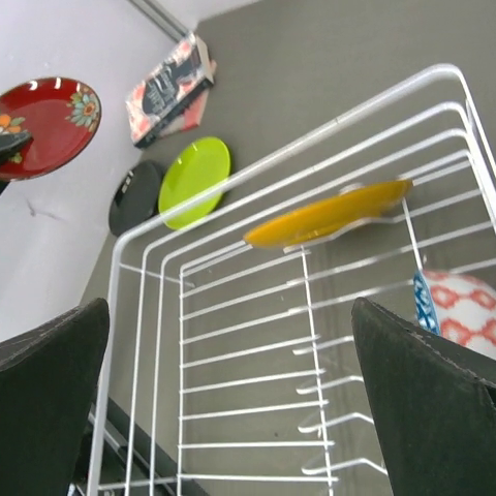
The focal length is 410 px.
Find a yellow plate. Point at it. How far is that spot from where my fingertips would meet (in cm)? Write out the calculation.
Where the fingertips would meet: pixel (230, 306), depth ≈ 14.9 cm
Yellow plate: pixel (321, 217), depth ≈ 30.2 cm
Ahead = object depth − fingertip depth = 30.2 − 14.9 = 15.3 cm
Right of the fingertips ≈ 6.4 cm
Down from the fingertips ≈ -4.5 cm
Straight-line distance = √(ahead² + right² + down²) = √(15.3² + 6.4² + (-4.5)²) = 17.2 cm
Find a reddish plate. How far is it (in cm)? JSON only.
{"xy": [58, 109], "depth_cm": 48.8}
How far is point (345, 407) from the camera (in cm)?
36.5
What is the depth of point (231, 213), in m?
0.555
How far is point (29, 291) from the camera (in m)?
0.780
